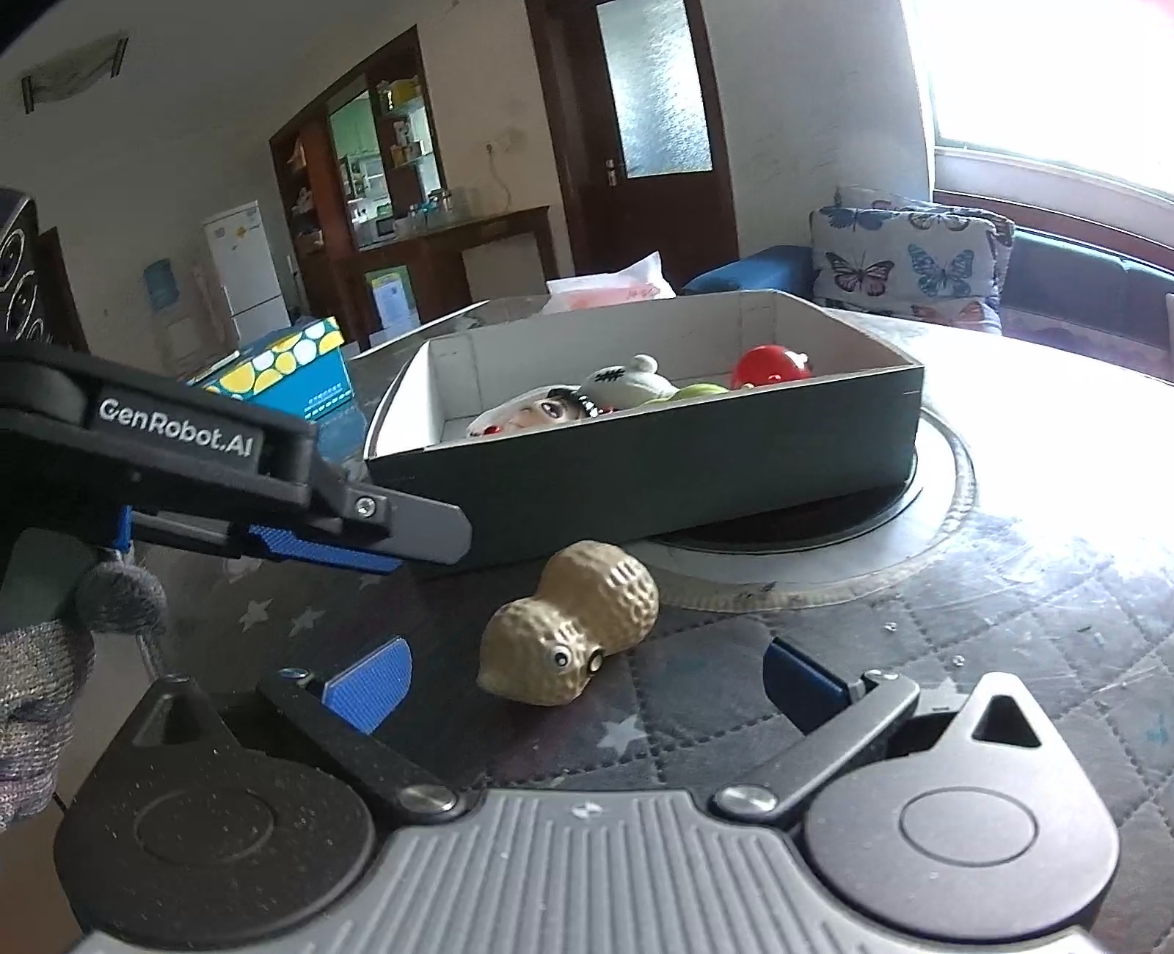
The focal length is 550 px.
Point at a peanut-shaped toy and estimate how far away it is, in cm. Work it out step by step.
Location: (596, 601)
Opposite edges: (499, 695), (635, 559)
Apparent size = √((635 - 499)² + (695 - 559)²) = 192 px
Actual size ≈ 6.8 cm
Distance = focal length · actual size / apparent size = 550 · 6.8 / 192 = 19.5 cm
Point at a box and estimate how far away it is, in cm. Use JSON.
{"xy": [629, 475], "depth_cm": 24.4}
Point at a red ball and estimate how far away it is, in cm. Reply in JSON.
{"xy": [764, 365], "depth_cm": 28.7}
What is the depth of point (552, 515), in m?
0.252
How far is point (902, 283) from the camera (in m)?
1.292
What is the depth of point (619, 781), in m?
0.164
